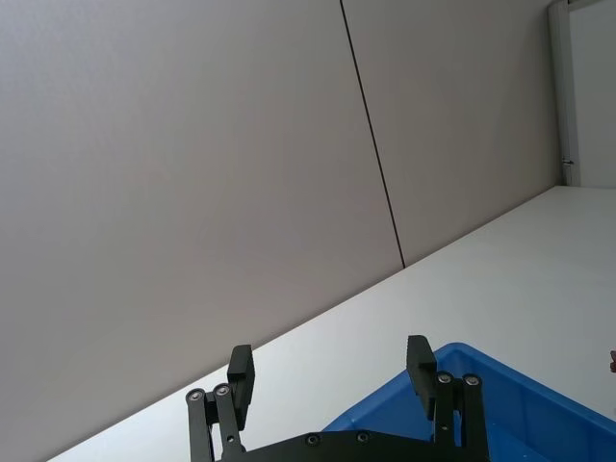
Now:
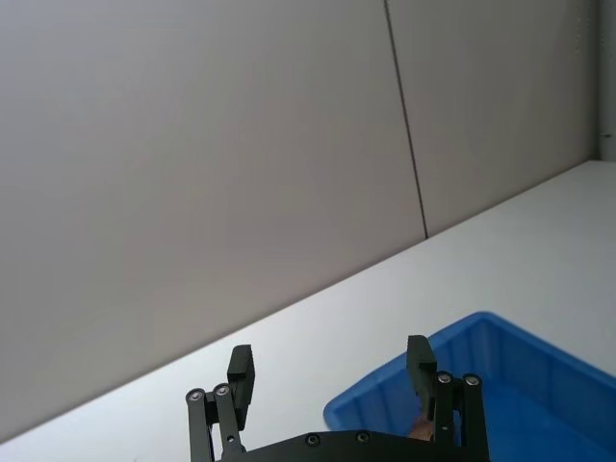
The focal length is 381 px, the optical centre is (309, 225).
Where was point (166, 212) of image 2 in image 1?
[139, 251]
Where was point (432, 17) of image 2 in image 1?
[398, 57]
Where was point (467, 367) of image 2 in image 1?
hidden
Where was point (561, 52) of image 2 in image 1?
[520, 87]
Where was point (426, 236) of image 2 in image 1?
[403, 265]
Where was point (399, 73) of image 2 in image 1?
[369, 109]
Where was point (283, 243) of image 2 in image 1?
[260, 277]
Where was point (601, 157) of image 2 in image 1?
[566, 183]
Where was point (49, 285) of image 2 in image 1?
[16, 331]
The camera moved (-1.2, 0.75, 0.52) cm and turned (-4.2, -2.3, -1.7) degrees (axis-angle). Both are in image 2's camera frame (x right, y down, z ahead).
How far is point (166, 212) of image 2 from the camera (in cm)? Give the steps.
Match in image 1: (139, 251)
Lens distortion: small
Without the rotation = (139, 251) rotated by (4.2, 2.3, 1.7) degrees = (157, 218)
Parallax in x = 157 − 166 = -9 px, too small to triangulate
Depth by eye ≈ 46.8 cm
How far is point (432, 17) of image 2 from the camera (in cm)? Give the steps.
Match in image 1: (398, 57)
Lens distortion: small
Without the rotation = (398, 57) rotated by (4.2, 2.3, 1.7) degrees = (423, 24)
Parallax in x = 423 − 432 = -9 px, too small to triangulate
Depth by eye ≈ 55.5 cm
